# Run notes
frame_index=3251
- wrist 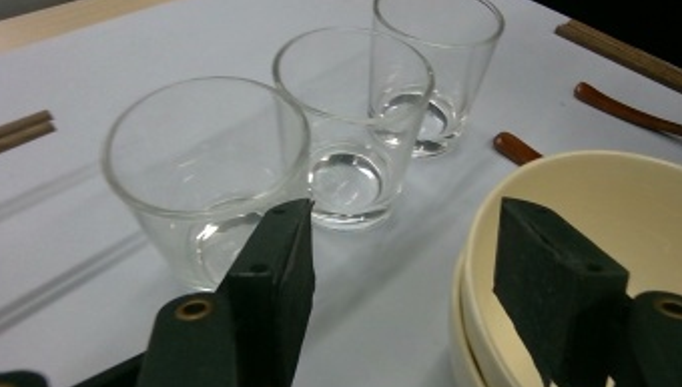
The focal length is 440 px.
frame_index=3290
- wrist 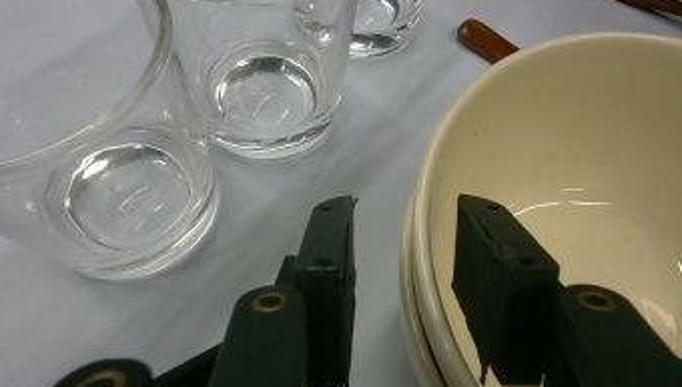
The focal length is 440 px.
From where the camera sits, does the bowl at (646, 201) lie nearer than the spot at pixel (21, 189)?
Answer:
Yep.
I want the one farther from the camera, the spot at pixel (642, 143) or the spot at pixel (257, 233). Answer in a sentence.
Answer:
Between the spot at pixel (642, 143) and the spot at pixel (257, 233), the more distant from the lens is the spot at pixel (257, 233).
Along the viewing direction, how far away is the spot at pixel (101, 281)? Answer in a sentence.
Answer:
The camera is separated from the spot at pixel (101, 281) by 16.3 cm.
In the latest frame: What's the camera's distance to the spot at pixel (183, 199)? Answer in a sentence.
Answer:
The range from the camera to the spot at pixel (183, 199) is 18.1 cm.
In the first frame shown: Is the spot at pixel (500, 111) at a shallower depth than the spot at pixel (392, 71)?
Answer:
Nope.
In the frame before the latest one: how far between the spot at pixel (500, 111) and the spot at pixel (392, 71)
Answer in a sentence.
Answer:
The distance of the spot at pixel (500, 111) from the spot at pixel (392, 71) is about 13.0 cm.
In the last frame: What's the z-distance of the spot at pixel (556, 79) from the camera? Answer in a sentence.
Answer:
The range from the camera to the spot at pixel (556, 79) is 11.8 cm.
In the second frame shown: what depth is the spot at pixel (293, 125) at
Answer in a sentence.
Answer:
The spot at pixel (293, 125) sits 18.6 cm from the camera.
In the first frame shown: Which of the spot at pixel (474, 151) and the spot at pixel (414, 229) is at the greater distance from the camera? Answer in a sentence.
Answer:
Looking at the spot at pixel (474, 151) and the spot at pixel (414, 229), the one further back is the spot at pixel (474, 151).
